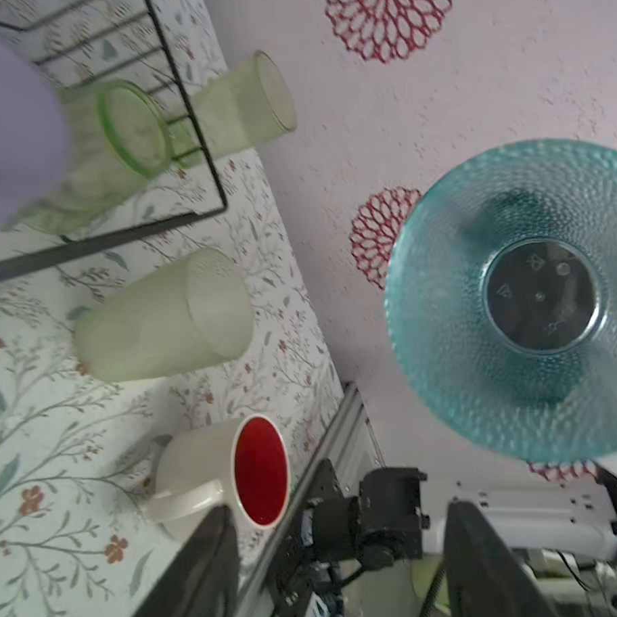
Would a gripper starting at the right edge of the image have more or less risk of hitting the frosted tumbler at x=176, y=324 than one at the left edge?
less
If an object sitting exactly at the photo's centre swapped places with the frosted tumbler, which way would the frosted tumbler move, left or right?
right
